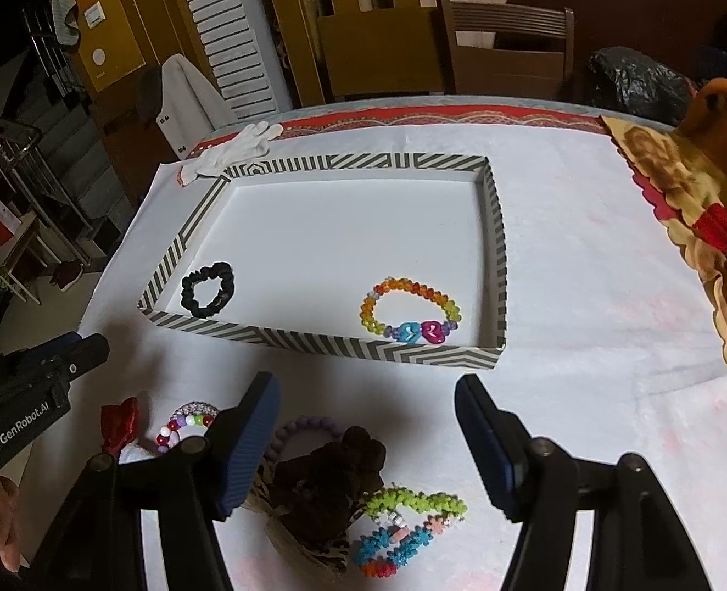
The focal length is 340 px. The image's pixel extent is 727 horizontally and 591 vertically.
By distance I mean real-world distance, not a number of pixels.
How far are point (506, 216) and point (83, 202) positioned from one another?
2.566m

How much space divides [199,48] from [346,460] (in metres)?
1.216

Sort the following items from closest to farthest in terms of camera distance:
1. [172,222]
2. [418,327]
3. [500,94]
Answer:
1. [418,327]
2. [172,222]
3. [500,94]

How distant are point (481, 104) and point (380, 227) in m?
0.352

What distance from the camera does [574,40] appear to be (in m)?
0.592

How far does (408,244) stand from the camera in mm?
315

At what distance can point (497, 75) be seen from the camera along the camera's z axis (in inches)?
28.23

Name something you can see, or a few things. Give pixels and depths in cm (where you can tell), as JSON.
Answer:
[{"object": "multicolour bead bracelet", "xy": [186, 419]}, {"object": "striped tray", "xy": [325, 343], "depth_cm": 24.1}, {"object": "lilac bead bracelet", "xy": [297, 427]}, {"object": "rainbow bead bracelet", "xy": [410, 310]}, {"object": "dark brown scrunchie", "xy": [330, 488], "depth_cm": 18.5}, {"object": "black scrunchie", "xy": [208, 288], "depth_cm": 32.6}]

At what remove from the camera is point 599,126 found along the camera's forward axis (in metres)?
0.417

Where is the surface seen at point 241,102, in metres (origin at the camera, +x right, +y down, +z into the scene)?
(-0.429, -0.676, 0.988)

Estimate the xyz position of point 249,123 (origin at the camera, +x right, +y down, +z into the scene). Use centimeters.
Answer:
(-22.4, -33.7, 57.3)

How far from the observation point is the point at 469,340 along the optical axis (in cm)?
24.9

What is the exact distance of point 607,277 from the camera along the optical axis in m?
0.261

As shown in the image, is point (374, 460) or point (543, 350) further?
point (543, 350)

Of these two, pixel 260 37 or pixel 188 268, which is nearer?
pixel 188 268

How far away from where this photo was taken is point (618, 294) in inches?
9.77

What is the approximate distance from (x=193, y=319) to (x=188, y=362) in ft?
0.155

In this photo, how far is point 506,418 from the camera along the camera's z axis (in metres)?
0.085
